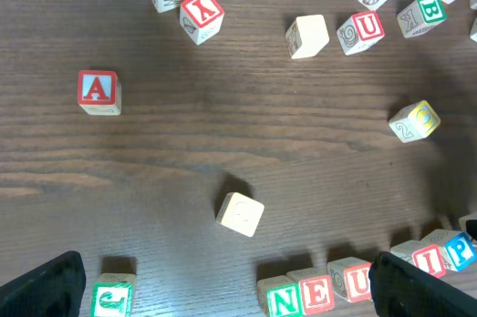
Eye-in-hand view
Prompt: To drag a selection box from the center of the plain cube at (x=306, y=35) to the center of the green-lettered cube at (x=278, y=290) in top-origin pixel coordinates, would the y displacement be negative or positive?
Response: positive

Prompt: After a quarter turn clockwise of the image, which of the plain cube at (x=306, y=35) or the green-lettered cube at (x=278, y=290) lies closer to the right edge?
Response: the plain cube

